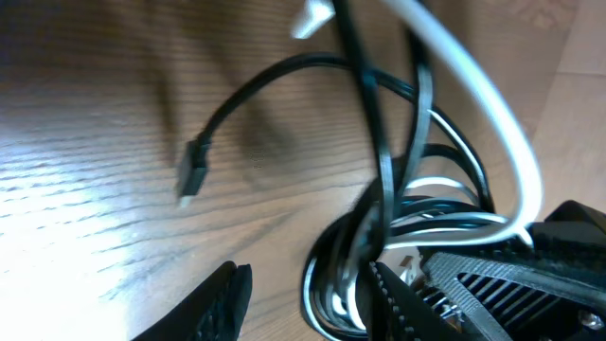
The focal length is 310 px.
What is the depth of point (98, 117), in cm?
12.7
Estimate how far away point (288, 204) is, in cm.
22.2
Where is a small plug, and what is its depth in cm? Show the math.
Pixel: (194, 167)
Edge pixels: (181, 207), (200, 147)
Size in pixels = √((200 - 181)² + (207 - 147)²) = 63 px
True size ≈ 3.4 cm
Distance = focal length · true size / size in pixels = 310 · 3.4 / 63 = 16.7 cm
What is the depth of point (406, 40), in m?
0.257
